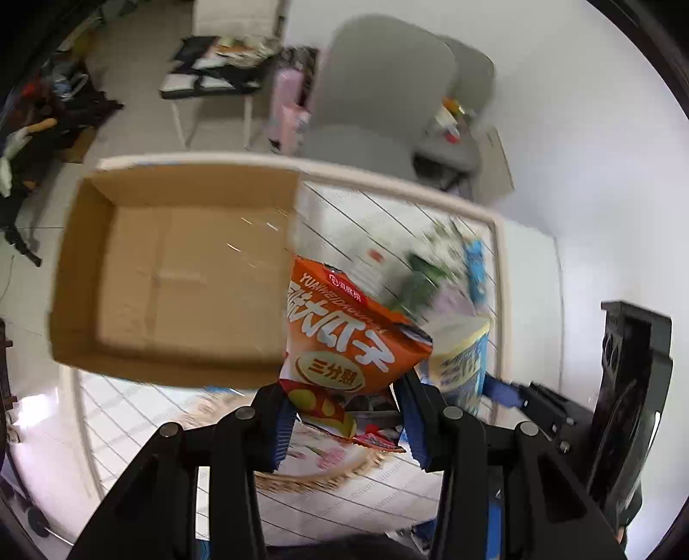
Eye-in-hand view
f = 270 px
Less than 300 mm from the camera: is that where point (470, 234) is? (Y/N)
N
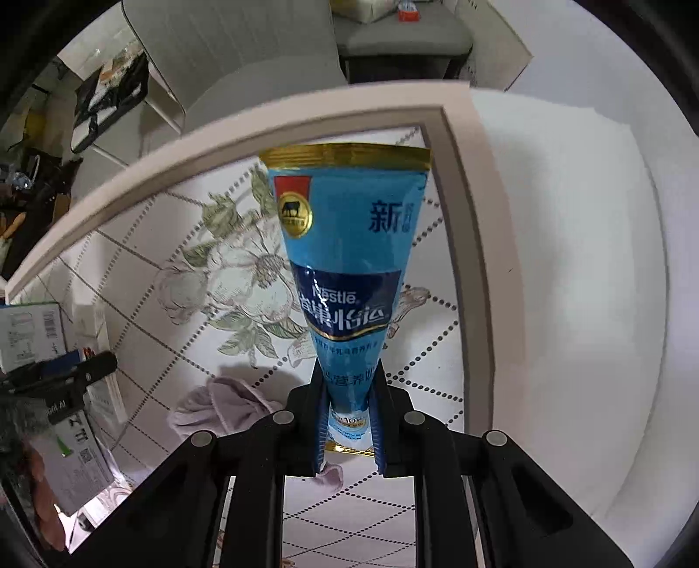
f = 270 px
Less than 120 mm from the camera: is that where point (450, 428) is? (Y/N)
N
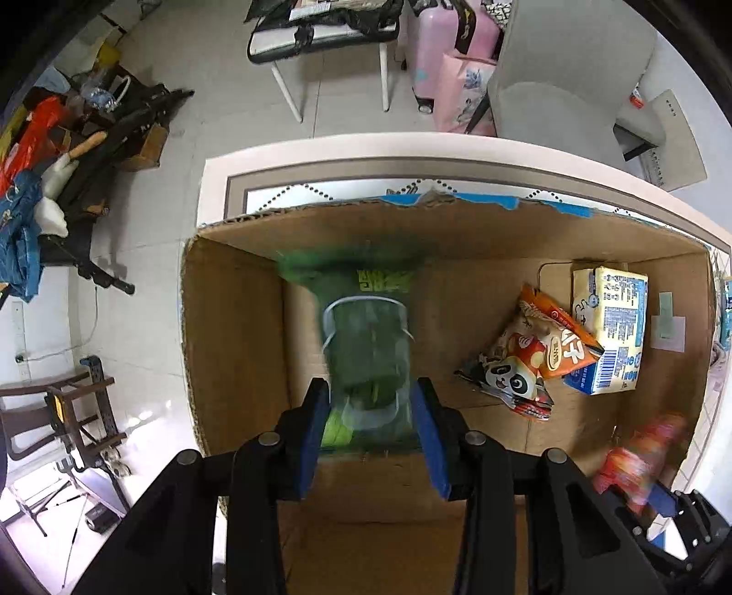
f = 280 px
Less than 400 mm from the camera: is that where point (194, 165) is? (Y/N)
N
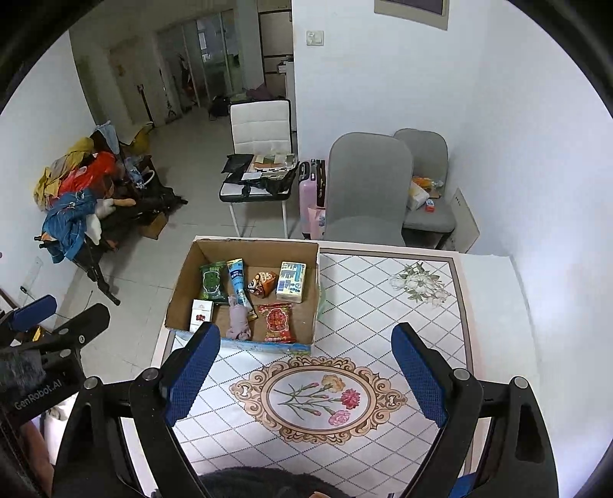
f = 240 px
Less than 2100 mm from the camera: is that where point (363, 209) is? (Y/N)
Y
